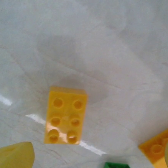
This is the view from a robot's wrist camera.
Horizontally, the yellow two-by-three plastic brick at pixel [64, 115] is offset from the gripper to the left.
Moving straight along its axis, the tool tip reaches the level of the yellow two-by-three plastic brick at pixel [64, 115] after 3.7 centimeters.
